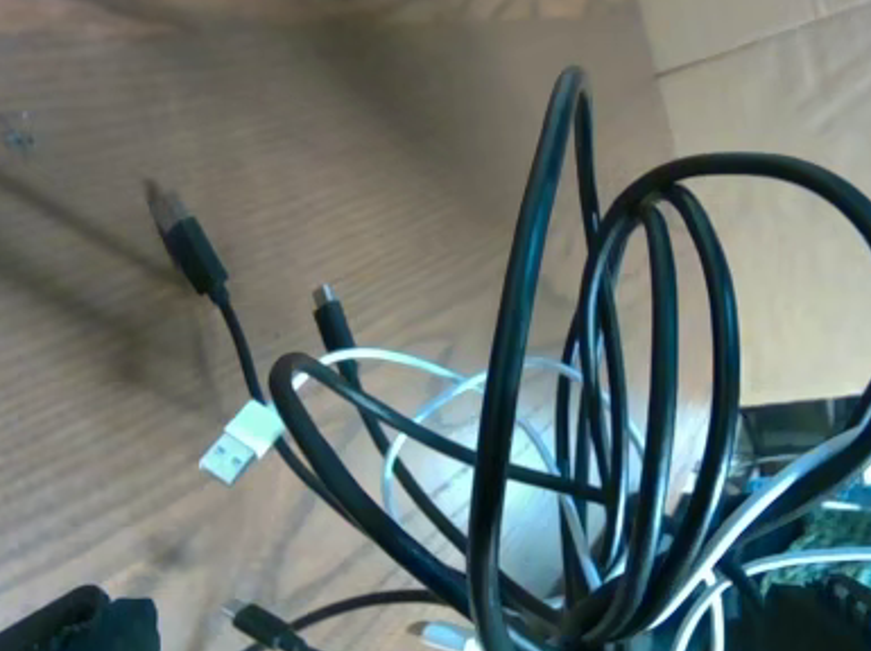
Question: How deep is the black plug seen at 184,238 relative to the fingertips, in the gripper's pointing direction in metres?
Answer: 0.197

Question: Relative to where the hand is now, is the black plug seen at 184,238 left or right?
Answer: left

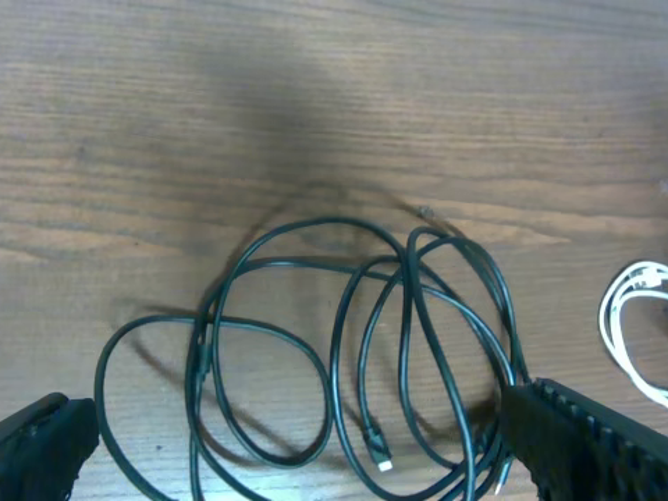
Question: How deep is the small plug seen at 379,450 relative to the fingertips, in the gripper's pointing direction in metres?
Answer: 0.126

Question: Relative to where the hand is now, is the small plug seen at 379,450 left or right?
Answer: right

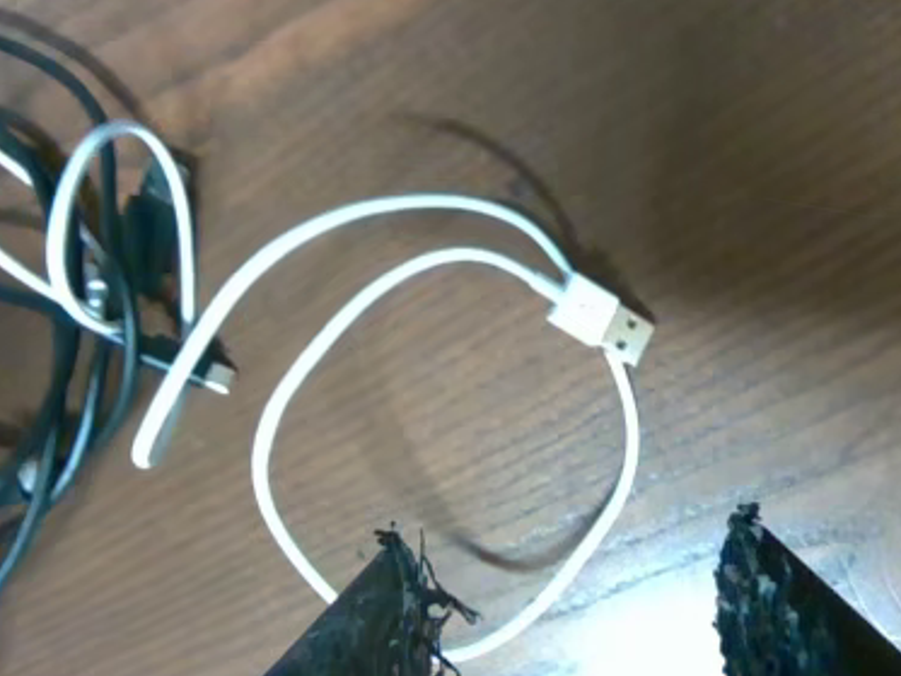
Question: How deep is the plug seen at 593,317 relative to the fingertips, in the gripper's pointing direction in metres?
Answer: 0.115

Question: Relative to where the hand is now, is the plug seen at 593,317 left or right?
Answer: right

